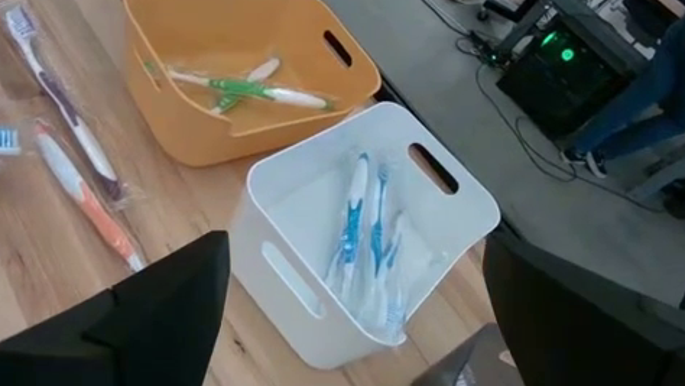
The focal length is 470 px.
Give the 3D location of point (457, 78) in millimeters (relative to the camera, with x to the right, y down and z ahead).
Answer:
(644, -646, 2664)

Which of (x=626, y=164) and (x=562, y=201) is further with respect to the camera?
(x=626, y=164)

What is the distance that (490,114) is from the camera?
8.540ft

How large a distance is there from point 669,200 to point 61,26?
3.47 m

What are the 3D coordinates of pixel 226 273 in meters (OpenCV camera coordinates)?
(-0.026, 0.018, 0.103)

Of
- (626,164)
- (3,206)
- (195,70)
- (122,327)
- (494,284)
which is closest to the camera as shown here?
(122,327)

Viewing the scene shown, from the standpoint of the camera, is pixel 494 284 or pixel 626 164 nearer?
pixel 494 284

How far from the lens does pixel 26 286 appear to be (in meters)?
0.26

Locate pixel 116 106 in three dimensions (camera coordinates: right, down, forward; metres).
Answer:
(-0.182, -0.070, 0.363)

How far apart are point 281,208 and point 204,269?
296mm

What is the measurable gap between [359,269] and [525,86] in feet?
8.99

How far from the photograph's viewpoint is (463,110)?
2484mm

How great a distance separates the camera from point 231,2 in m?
0.41

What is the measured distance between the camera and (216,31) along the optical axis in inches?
16.73

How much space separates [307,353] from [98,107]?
0.800 feet

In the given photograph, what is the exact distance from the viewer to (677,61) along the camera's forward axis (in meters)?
2.22

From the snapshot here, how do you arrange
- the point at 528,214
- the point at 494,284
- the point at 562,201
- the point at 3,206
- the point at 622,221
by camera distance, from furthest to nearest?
the point at 622,221
the point at 562,201
the point at 528,214
the point at 3,206
the point at 494,284

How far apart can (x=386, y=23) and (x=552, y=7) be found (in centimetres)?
97.2

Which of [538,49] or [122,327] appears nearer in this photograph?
[122,327]

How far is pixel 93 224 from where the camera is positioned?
0.30 meters

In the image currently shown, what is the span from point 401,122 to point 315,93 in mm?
88

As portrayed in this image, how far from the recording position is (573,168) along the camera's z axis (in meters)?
2.71

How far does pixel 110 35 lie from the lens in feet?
1.32
